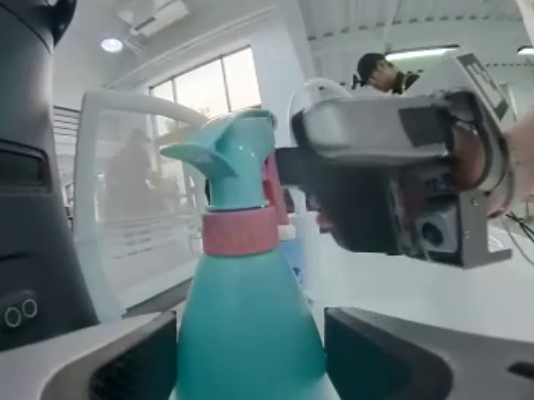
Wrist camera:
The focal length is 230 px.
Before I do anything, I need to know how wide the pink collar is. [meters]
0.016
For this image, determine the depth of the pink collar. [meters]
0.079
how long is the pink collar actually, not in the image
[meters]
0.027
